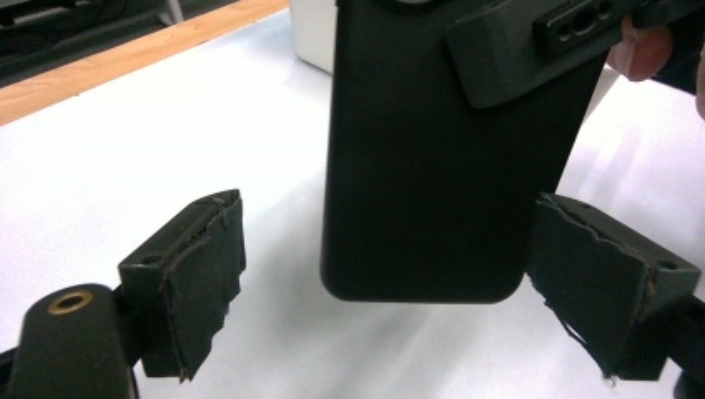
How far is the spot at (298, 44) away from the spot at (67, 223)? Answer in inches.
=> 9.5 in
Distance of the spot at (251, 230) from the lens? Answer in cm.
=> 23.4 cm
